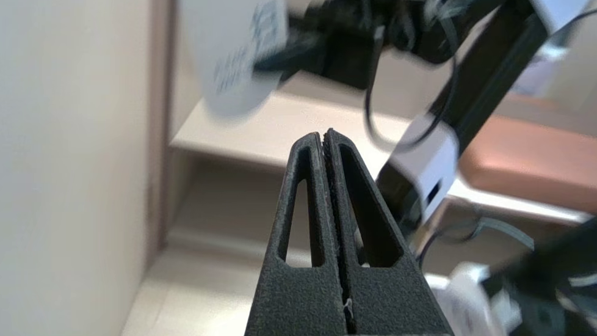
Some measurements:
<question>Along the viewing direction, how far away is the surface at 461,192 in centimetres? No need to be exact.</question>
<answer>110 cm</answer>
<question>Along the viewing direction, how far away is the surface at 573,184 in centimetres? No need to be exact.</question>
<answer>108 cm</answer>
<question>Along the viewing direction, how far away is the surface at 596,175 in centimetres? No need to be exact.</question>
<answer>113 cm</answer>
<question>Along the viewing direction, how far away is the surface at 163,132 in centimetres? No need to be exact.</question>
<answer>94 cm</answer>
<question>Along the viewing direction, how far away is the surface at 232,258 in centimetres? No need to be exact.</question>
<answer>117 cm</answer>
